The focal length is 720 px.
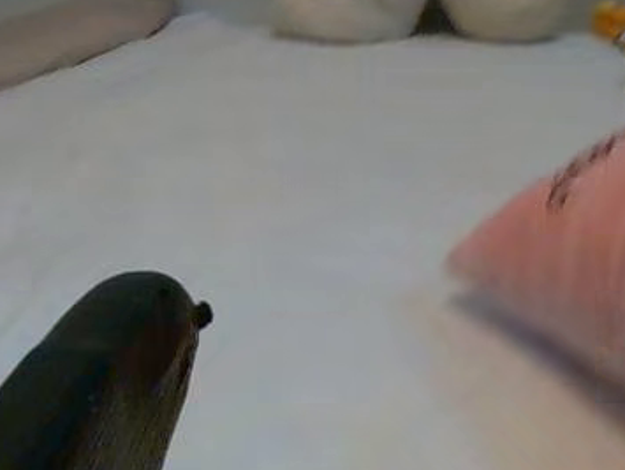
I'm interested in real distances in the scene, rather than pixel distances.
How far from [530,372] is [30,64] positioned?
80.7cm

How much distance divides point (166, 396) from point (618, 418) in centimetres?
25.9

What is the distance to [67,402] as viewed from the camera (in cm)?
6.9

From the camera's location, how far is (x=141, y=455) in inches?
3.25

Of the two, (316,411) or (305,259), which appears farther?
(305,259)

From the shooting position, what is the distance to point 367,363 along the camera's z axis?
34.3 cm

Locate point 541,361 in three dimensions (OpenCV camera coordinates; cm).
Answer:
(11.0, 6.1, 33.4)

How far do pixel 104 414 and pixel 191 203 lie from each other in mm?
472

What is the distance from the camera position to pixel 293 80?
2.898 ft

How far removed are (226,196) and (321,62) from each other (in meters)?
0.471

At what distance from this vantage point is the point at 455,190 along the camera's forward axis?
0.543 metres

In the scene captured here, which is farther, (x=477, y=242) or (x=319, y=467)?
(x=477, y=242)

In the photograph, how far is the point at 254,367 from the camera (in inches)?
13.61

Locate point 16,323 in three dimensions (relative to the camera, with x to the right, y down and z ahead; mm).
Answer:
(-157, 47, 393)

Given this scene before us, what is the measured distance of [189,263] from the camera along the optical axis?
17.60 inches

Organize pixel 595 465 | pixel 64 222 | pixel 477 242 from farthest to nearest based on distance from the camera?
pixel 64 222, pixel 477 242, pixel 595 465

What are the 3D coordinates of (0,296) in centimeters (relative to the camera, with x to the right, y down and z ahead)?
(-17.6, 3.5, 42.0)

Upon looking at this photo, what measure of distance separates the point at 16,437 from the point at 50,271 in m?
0.403

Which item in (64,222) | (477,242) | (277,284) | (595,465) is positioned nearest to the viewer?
(595,465)

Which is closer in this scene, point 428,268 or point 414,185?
point 428,268

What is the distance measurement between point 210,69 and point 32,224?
0.480 meters

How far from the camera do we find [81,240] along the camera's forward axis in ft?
1.592

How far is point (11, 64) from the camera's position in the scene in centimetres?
91.3
